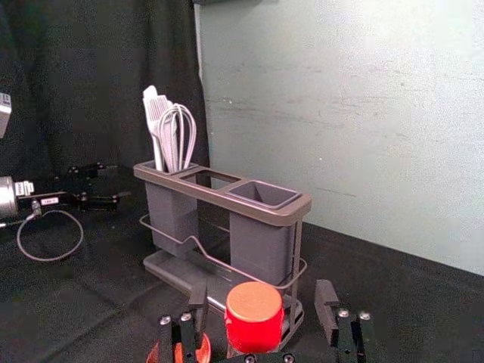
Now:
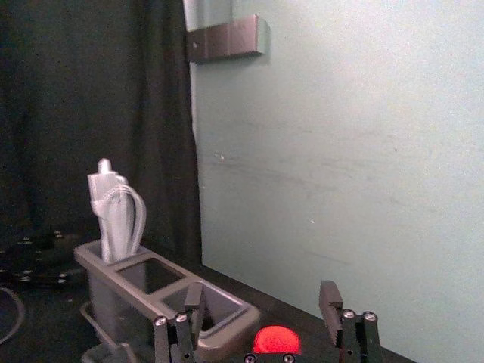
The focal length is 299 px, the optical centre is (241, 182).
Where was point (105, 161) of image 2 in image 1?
[152, 87]
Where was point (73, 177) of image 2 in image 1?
[87, 124]
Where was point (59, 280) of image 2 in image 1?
[113, 200]
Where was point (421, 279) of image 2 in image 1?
[419, 203]
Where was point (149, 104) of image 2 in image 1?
[155, 49]
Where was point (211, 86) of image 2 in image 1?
[217, 29]
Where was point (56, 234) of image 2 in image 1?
[98, 164]
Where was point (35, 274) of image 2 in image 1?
[90, 196]
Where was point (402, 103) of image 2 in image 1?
[411, 38]
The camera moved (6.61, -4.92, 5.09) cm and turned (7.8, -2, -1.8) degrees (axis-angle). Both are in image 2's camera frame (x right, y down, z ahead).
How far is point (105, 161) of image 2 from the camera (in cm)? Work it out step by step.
In image 1: (152, 87)
Lens distortion: small
With the camera's turn undone = (152, 87) rotated by (-7.8, 2, 1.8) degrees = (168, 128)
Shift in x = 168 - 105 = 63 px
Pixels from centre = 168 - 241 = -73 px
Depth = (focal length * move right - pixels from centre * move ahead) / shift = (299 * 6.61 - (-73) * 5.09) / 63 = (1976.39 - (-371.57)) / 63 = 2347.96 / 63 = 37.3 cm
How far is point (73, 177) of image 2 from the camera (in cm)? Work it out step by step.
In image 1: (87, 124)
Lens distortion: small
With the camera's turn undone = (87, 124) rotated by (-7.8, 2, 1.8) degrees = (104, 162)
Shift in x = 104 - 73 = 31 px
Pixels from centre = 104 - 241 = -137 px
Depth = (focal length * move right - pixels from centre * move ahead) / shift = (299 * 6.61 - (-137) * 5.09) / 31 = (1976.39 - (-697.33)) / 31 = 2673.72 / 31 = 86.2 cm
